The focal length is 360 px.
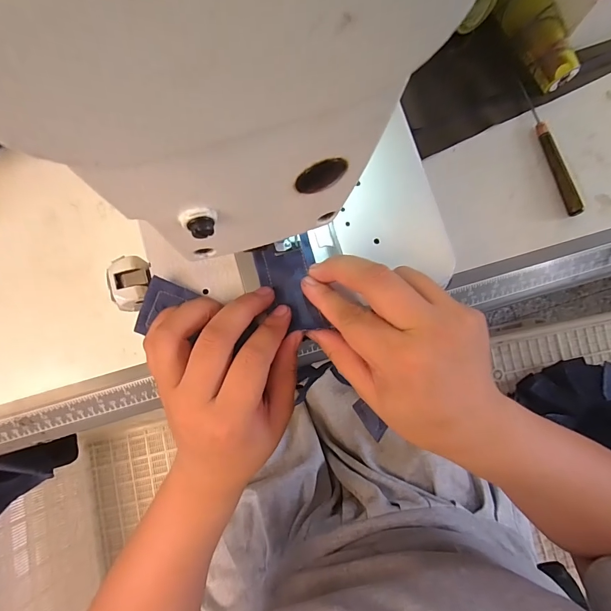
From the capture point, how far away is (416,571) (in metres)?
0.255

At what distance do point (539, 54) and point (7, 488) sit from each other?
683 millimetres

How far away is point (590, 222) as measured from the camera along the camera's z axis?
352mm

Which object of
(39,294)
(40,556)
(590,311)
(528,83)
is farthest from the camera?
(590,311)

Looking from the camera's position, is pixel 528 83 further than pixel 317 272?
Yes

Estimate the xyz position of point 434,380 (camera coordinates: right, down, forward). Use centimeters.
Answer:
(6.3, 3.7, 17.3)

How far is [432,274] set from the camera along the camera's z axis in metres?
0.226

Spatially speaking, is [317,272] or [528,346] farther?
[528,346]

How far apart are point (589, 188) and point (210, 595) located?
0.612 m

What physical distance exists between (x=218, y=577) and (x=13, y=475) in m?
0.249

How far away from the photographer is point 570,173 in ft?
1.155

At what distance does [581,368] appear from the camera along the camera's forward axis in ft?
2.116

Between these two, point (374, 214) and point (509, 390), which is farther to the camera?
point (509, 390)

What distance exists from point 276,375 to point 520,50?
0.395 m

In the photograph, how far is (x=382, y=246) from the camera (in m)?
0.229

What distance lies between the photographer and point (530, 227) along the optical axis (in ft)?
1.156

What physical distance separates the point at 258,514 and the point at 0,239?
386 millimetres

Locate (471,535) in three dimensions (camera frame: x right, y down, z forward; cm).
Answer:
(17.3, 24.0, 35.9)

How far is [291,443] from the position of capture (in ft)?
1.546

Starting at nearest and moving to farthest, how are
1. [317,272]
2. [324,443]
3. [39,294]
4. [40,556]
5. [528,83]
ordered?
[317,272] < [39,294] < [528,83] < [324,443] < [40,556]

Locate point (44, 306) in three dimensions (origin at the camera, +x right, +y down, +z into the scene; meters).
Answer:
(-0.242, 0.002, 0.336)

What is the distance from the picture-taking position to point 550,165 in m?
0.356

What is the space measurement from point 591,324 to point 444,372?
0.713 meters
